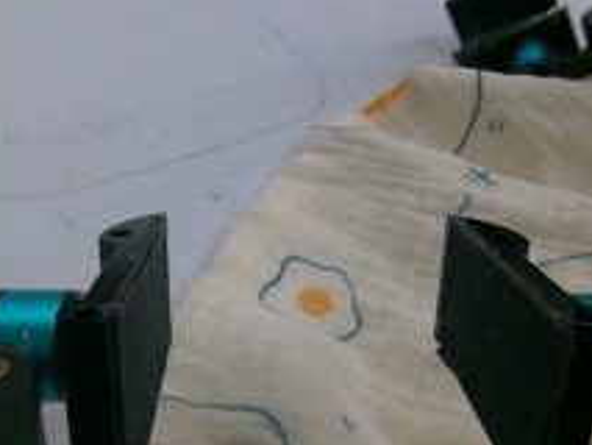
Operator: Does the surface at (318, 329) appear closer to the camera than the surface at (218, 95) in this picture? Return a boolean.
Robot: True
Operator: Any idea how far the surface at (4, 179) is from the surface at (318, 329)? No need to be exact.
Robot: Straight line: 10 cm.
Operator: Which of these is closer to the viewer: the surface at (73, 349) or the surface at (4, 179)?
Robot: Pretty sure it's the surface at (73, 349).
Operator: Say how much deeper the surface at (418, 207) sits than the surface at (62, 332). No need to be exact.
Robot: Around 12 cm deeper.
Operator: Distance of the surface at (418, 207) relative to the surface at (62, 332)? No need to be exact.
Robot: roughly 13 cm
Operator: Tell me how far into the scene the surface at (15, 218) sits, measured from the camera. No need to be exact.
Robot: It's roughly 16 cm from the lens.
